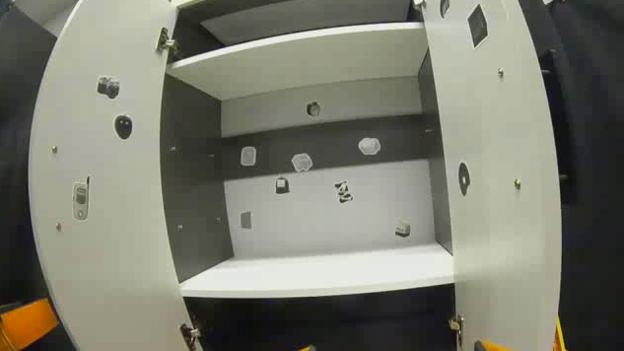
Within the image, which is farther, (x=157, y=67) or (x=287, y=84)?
(x=287, y=84)

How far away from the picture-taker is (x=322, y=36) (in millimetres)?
487

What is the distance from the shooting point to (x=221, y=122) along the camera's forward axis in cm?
77.5

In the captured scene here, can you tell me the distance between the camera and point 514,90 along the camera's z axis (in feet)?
0.609

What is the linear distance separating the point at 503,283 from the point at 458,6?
0.322 m

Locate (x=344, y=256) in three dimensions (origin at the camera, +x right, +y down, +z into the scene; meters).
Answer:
(0.062, 0.187, 0.617)

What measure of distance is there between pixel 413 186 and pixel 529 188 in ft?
1.653

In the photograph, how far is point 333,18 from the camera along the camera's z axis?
2.177 ft

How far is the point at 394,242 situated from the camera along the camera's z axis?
678mm

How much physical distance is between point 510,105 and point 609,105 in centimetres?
92.2

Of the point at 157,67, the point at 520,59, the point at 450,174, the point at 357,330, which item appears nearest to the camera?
the point at 520,59

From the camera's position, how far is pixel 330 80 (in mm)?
702

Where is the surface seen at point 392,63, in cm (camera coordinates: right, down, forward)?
(15.7, -27.0, 61.0)

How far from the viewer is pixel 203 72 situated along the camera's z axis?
22.63 inches

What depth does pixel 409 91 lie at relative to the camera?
2.265 feet

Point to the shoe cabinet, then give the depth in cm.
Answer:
[323,272], 51.8 cm

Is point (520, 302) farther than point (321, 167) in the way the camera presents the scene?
No

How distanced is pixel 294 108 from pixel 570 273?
1101 millimetres
